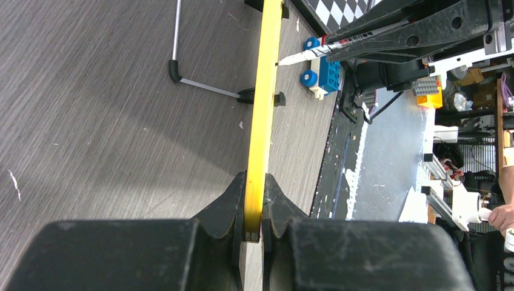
hey which is nearer the gripper tips, the marker or the yellow strip?
[a] the yellow strip
[b] the marker
a
